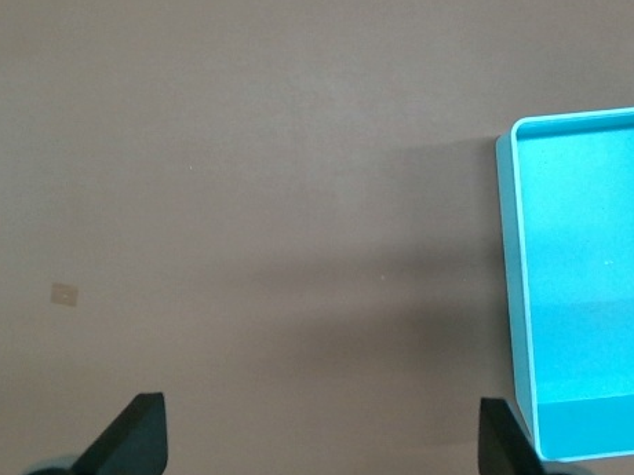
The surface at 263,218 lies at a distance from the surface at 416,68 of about 23 centimeters.
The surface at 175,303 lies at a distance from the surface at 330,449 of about 24 centimeters.
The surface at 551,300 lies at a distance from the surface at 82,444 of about 55 centimeters.
